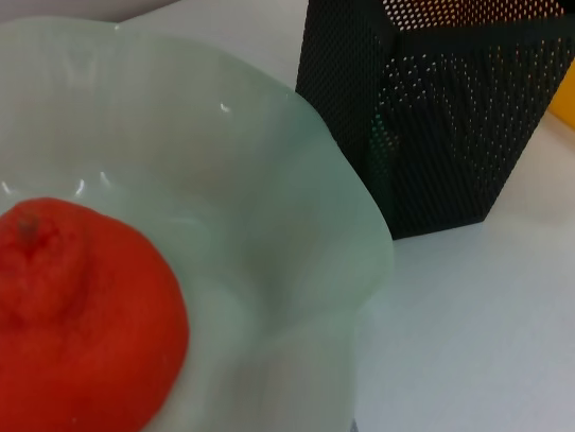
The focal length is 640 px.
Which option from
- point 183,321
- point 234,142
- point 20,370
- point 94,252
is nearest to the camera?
point 20,370

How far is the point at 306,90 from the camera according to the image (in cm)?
28.4

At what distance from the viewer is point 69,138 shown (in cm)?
27.3

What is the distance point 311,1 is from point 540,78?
90 mm

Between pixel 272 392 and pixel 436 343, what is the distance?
8.0cm

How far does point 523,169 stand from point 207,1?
0.201 m

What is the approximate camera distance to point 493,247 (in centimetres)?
28.5

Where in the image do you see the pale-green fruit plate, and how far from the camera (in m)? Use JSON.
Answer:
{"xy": [297, 172], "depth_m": 0.244}

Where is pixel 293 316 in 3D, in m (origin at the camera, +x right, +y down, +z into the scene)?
(0.002, 0.035, 0.222)

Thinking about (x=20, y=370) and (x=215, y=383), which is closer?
(x=20, y=370)

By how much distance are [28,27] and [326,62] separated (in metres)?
0.119

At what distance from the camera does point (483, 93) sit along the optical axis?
8.92 inches

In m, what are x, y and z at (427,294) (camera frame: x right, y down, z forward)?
(0.057, 0.032, 0.267)

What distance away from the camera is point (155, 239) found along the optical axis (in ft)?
0.881

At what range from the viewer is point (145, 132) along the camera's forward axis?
273 millimetres

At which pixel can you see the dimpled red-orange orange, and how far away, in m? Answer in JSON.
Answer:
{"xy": [54, 331], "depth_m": 0.180}

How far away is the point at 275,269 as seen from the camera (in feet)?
0.804

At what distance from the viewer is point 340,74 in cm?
24.5

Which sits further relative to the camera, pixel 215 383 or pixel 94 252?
pixel 215 383
